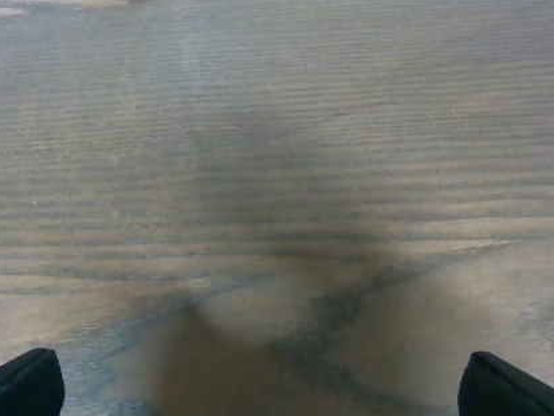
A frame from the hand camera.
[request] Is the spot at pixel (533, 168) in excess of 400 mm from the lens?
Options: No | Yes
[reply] No
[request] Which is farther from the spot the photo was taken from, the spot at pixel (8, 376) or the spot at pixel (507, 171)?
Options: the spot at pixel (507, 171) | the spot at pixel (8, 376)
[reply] the spot at pixel (507, 171)
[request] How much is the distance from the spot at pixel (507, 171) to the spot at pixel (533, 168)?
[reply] 13 mm.
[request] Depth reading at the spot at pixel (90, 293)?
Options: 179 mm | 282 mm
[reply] 179 mm
